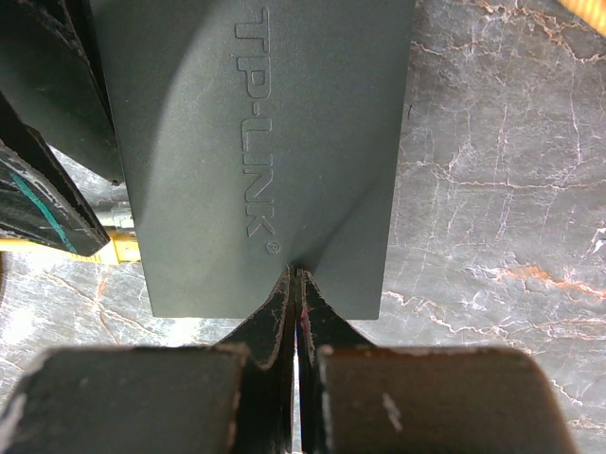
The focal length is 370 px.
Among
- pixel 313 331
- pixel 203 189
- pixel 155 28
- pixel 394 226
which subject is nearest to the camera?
pixel 313 331

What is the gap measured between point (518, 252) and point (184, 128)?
0.159 m

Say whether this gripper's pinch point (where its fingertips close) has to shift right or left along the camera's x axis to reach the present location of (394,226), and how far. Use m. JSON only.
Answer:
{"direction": "right", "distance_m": 0.045}

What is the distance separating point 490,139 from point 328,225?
3.06 inches

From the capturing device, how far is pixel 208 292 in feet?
0.512

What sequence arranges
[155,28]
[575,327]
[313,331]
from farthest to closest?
[575,327], [155,28], [313,331]

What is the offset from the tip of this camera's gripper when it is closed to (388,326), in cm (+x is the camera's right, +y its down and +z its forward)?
(4.8, 3.2, 4.7)

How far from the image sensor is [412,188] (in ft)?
0.533

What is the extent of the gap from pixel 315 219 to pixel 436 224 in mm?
63

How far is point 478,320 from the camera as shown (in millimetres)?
194

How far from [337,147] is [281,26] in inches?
1.66

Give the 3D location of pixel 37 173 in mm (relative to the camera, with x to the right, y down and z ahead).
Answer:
(-70, -14, 97)

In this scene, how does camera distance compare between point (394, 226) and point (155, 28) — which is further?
point (394, 226)

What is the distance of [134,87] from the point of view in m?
0.122

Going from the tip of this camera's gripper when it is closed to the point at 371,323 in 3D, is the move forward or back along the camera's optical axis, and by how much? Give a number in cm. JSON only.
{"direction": "forward", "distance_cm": 4.6}

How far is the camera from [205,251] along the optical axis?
0.485 feet

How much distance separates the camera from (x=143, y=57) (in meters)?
0.118

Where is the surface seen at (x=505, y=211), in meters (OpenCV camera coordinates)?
(0.092, -0.008, 0.167)

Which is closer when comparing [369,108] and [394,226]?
[369,108]

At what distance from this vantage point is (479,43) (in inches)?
5.42

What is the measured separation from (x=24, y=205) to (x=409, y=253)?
15.1cm

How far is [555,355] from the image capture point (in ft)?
0.670

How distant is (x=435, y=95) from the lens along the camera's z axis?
0.478 feet

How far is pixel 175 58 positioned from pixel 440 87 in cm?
9.9

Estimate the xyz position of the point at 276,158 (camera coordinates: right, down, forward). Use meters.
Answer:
(-0.009, -0.025, 0.132)

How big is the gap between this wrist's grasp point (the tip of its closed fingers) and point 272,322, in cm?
5.6
